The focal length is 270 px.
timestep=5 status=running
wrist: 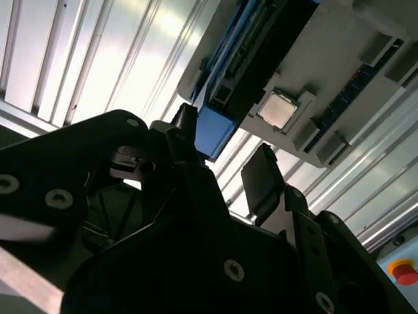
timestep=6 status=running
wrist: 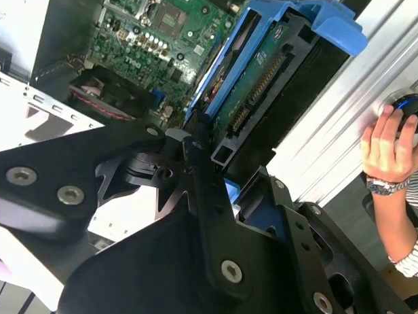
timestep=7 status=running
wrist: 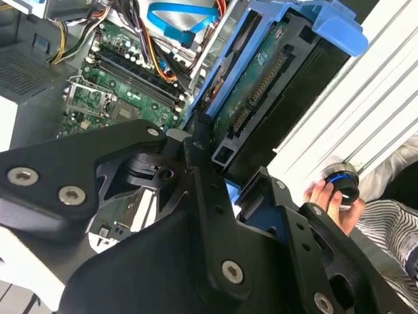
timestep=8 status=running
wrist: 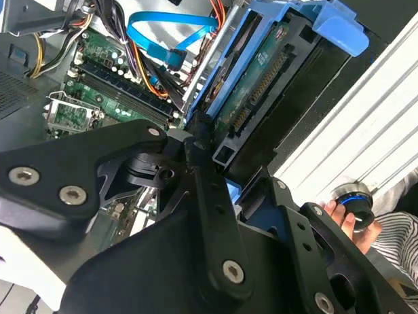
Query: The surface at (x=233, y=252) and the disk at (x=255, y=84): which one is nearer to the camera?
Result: The surface at (x=233, y=252)
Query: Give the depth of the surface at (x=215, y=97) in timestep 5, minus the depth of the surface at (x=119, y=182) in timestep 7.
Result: 1.7 inches
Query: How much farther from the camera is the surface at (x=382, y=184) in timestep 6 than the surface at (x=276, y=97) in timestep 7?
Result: 15.0 inches
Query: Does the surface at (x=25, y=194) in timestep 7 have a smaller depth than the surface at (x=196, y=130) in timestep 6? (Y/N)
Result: Y
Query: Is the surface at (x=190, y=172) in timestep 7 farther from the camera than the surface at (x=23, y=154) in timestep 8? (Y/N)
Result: Y
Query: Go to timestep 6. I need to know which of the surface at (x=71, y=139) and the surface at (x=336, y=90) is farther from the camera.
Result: The surface at (x=336, y=90)
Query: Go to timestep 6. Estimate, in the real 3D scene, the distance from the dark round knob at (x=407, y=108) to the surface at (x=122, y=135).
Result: 18.8 inches
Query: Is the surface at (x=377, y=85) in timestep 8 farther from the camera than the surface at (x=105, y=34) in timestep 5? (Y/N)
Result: Y
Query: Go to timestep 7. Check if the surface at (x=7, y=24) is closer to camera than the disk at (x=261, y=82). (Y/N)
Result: N
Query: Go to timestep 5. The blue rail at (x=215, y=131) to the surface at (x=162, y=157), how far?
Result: 2.2 inches
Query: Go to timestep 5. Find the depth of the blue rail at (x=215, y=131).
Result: 6.0 inches
